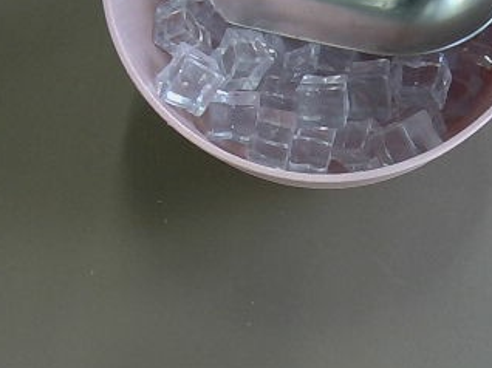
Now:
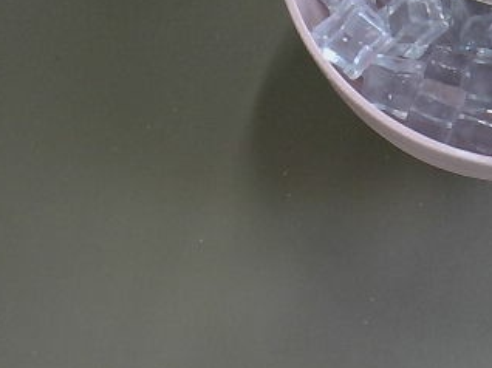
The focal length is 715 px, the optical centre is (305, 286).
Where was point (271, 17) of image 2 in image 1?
hidden
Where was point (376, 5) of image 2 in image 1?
[211, 46]
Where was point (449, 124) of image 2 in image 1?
[286, 145]
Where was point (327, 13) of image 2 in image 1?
[168, 59]
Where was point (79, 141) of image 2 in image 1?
out of view
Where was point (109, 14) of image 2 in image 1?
out of view
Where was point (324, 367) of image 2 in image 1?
out of view
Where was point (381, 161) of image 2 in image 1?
[243, 179]
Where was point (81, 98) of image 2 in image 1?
out of view
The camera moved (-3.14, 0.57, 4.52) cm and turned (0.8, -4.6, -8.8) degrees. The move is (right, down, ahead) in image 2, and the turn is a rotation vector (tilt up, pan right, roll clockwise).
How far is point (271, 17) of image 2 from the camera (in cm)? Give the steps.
Match in image 1: hidden, so can't triangulate
Depth ~ 37.3 cm
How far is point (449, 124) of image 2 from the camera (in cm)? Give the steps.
Match in image 1: (286, 145)
Lens distortion: small
With the camera's turn undone = (286, 145) rotated by (-0.8, 4.6, 8.8) degrees = (364, 158)
Disparity in x = 364 - 449 = -85 px
Pixels from centre = 364 - 305 = 59 px
Depth = (focal length * move right - pixels from centre * move ahead) / disparity = (715 * (-3.14) - 59 * 4.52) / (-85) = (-2245.1 - 266.68) / (-85) = -2511.78 / (-85) = 29.6 cm
